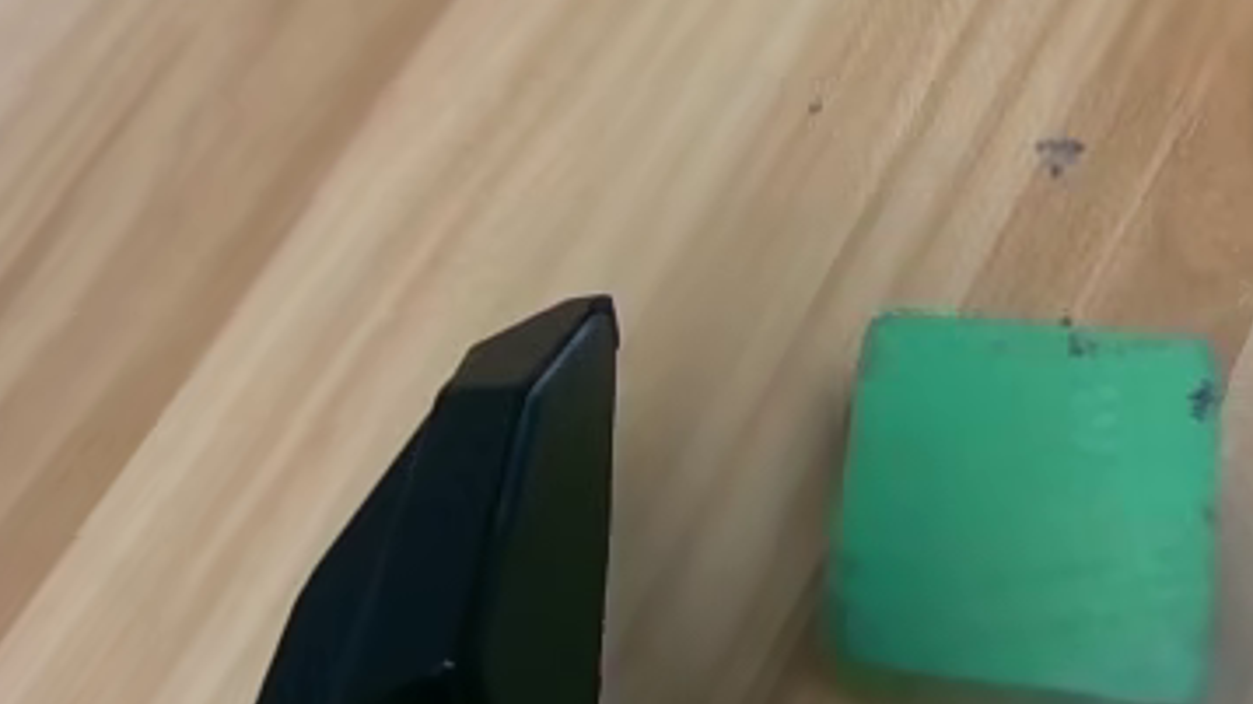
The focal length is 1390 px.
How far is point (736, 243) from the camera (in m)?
0.206
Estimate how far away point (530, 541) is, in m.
0.089
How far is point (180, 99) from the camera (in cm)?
22.4
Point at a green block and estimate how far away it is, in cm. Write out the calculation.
Location: (1027, 520)
Endpoints: (844, 489), (1213, 528)
Size in pixels = √((1213 − 844)² + (528 − 489)²) = 371 px
True size ≈ 4.0 cm
Depth = focal length × true size ÷ size in pixels = 1390 × 4.0 ÷ 371 = 15.0 cm
